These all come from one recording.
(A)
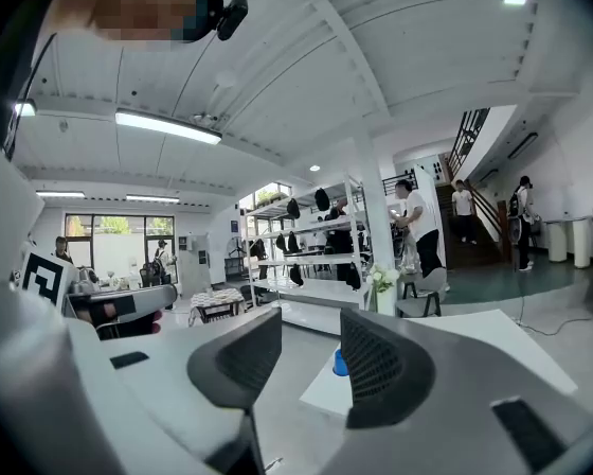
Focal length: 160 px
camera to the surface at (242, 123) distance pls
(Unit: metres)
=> about 1.86 m
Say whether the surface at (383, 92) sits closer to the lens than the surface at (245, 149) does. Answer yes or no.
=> yes
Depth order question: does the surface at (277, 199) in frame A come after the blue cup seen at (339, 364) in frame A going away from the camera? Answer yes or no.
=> yes
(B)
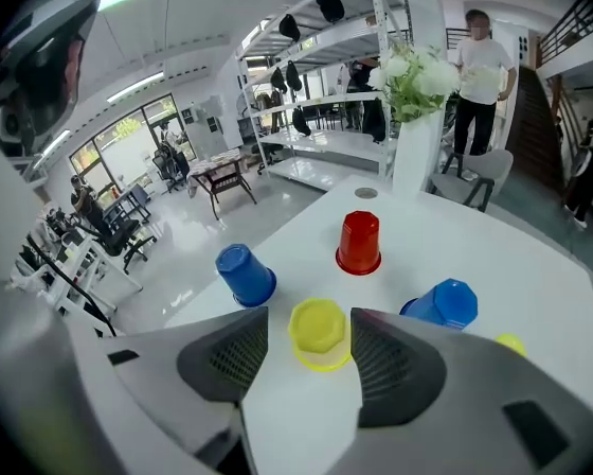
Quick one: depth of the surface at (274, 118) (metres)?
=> about 2.34 m
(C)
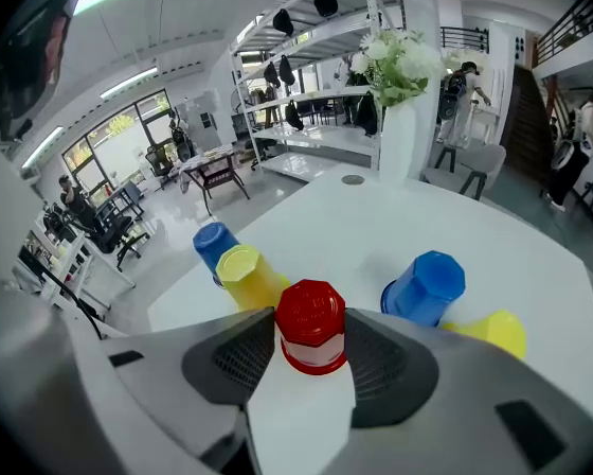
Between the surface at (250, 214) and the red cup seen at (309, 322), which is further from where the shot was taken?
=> the surface at (250, 214)
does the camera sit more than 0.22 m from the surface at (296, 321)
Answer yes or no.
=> no
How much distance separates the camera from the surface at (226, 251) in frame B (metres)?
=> about 0.21 m
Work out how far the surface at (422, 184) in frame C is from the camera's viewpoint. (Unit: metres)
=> about 0.32 m
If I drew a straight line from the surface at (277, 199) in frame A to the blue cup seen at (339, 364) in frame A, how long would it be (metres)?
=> about 2.37 m
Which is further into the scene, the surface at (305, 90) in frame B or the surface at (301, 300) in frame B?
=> the surface at (305, 90) in frame B
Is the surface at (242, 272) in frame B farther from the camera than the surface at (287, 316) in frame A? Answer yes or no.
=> no
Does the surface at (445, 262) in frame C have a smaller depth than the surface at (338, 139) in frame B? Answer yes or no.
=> yes
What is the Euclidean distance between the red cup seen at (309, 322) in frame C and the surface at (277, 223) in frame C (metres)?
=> about 0.23 m
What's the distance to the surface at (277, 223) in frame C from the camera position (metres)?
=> about 0.31 m
